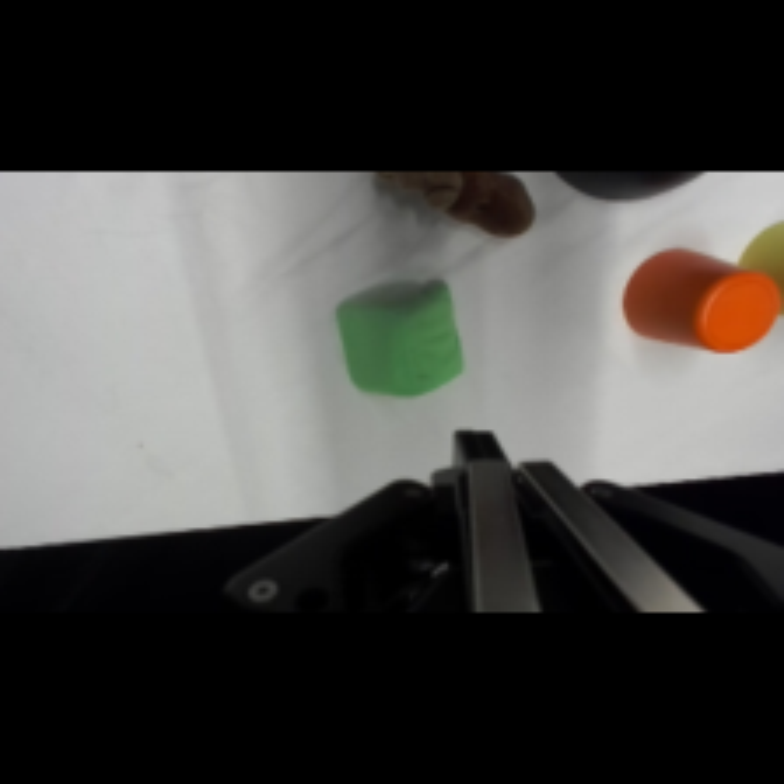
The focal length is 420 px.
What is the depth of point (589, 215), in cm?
34.4
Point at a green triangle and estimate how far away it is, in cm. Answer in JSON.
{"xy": [400, 341], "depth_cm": 32.1}
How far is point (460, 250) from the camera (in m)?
0.352
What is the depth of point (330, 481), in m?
0.427
